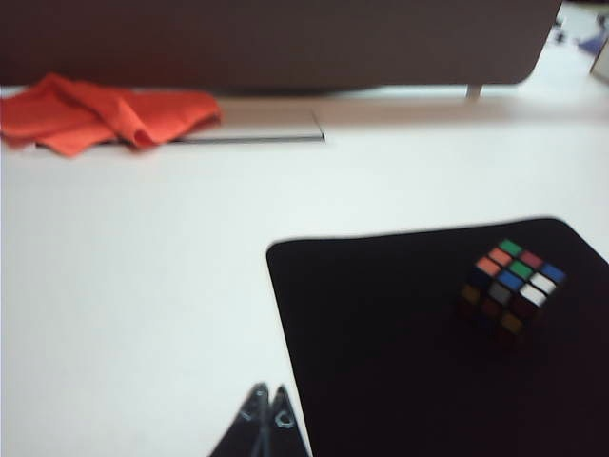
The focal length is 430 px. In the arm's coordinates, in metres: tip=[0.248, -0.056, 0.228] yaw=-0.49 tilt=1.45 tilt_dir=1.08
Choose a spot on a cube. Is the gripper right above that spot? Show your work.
Cube: at (510, 285)
Spot straight below the gripper: below the picture
Gap right in the picture ≈ 0.176 m
Gap up in the picture ≈ 0.204 m
Picture right, in the arm's axes = (cos(yaw), sin(yaw)) = (cos(-0.49), sin(-0.49)) = (0.882, -0.471)
Picture up, in the arm's axes = (-sin(yaw), cos(yaw)) = (0.471, 0.882)
Move = gap right × picture right + gap up × picture up = 0.176 × (0.882, -0.471) + 0.204 × (0.471, 0.882) = (0.251, 0.097) m
Goal = tip + move = (0.248, -0.056) + (0.251, 0.097) = (0.499, 0.041) m
Distance to move = √(0.251² + 0.097²) = 0.269 m
Lined up (within 0.02 m)? 0.269 ≥ 0.02, so no
